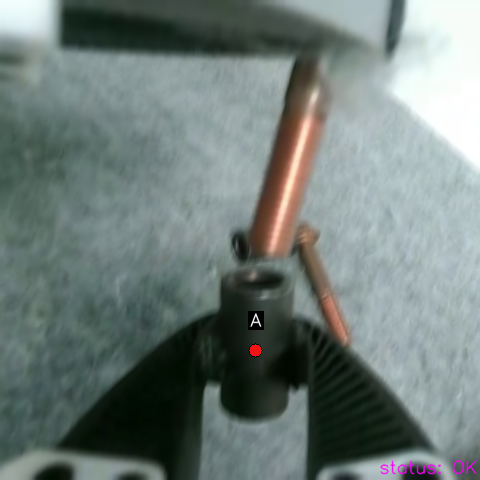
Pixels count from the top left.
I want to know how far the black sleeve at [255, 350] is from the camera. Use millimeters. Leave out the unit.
111
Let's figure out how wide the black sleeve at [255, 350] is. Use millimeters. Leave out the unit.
25
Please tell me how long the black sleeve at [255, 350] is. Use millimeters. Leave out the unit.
39
